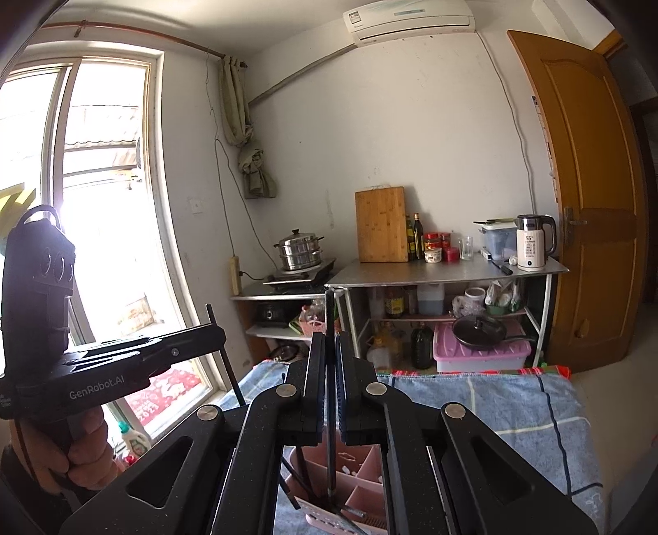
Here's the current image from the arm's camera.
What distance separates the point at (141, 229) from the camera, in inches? 104.1
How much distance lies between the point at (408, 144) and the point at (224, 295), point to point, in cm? 142.3
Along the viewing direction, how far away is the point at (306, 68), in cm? 130.8
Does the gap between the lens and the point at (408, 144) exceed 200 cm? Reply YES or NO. NO.
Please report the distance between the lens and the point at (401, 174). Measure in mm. 1372
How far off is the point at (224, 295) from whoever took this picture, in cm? 143.6
